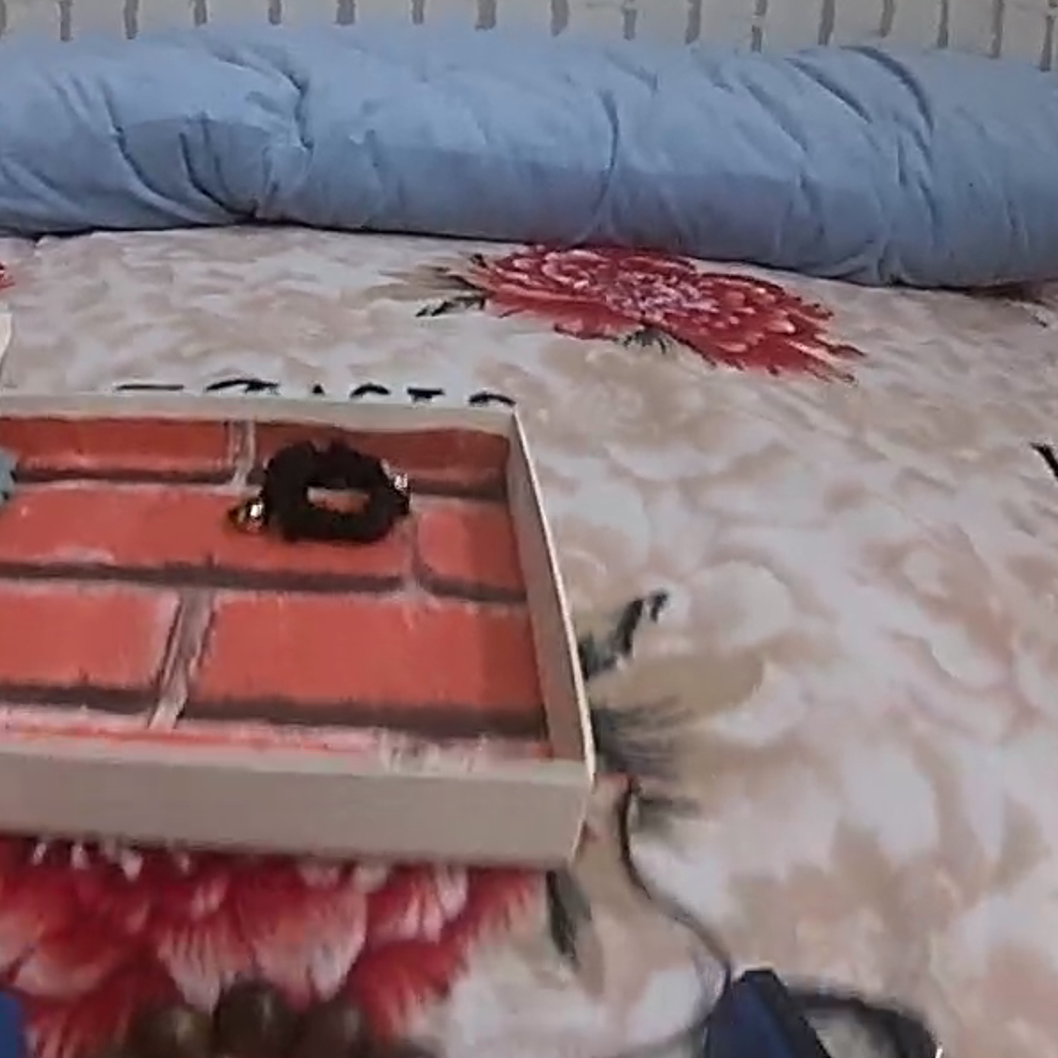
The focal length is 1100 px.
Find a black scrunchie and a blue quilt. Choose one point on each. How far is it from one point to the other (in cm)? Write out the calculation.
Black scrunchie: at (306, 479), depth ~ 44.4 cm
Blue quilt: at (870, 166), depth ~ 75.7 cm
Difference across the image ~ 55.4 cm
Depth difference = 75.7 - 44.4 = 31.3 cm
Distance = sqrt(difference across the image**2 + depth difference**2) = sqrt(55.4**2 + 31.3**2) = 63.6 cm
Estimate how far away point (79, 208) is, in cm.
79.9
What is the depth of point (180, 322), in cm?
63.2
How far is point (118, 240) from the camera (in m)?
0.79
